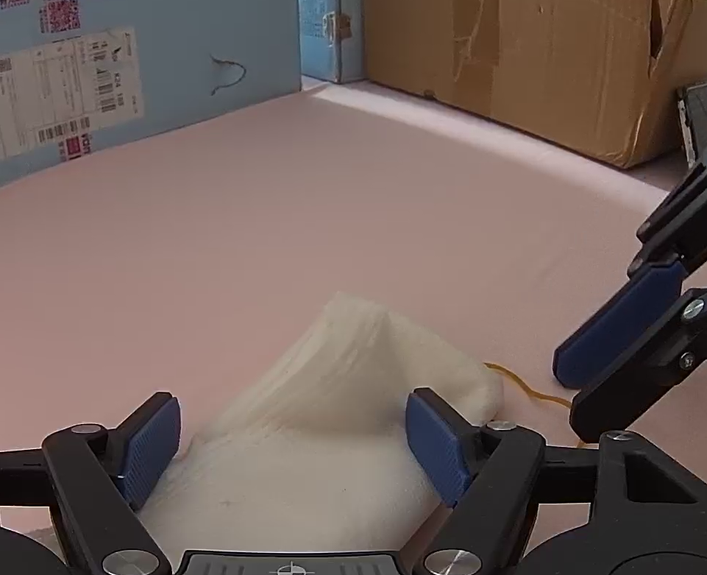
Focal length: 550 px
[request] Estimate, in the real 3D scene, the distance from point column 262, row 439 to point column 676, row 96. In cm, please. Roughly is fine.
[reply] roughly 37cm
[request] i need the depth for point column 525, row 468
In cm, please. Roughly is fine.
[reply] roughly 9cm
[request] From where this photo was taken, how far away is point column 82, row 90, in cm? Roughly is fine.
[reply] roughly 36cm
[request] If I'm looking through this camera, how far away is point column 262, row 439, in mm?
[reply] roughly 143mm
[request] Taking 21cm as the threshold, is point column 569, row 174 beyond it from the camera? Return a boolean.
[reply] true
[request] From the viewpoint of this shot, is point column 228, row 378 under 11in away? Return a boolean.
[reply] true
